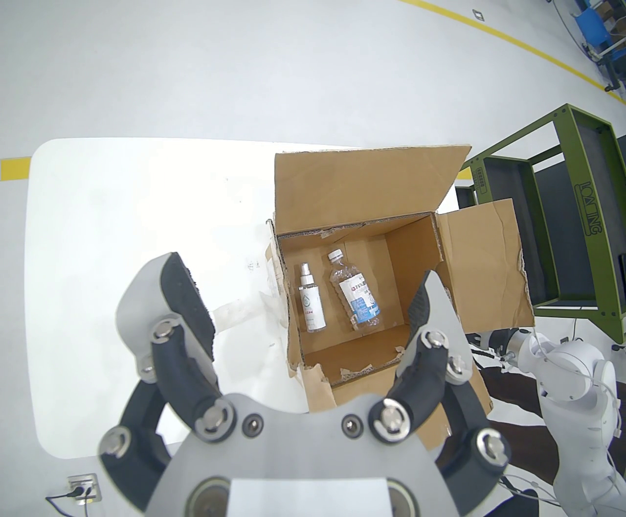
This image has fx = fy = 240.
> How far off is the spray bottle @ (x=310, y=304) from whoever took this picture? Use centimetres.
46.7 cm
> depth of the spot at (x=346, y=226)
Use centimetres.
38.1 cm
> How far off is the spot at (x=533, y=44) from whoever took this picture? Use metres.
2.168 m
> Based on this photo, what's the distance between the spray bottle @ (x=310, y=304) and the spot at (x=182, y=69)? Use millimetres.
1373 mm
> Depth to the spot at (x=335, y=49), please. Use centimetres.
138.4 cm
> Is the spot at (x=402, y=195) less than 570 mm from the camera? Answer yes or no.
yes
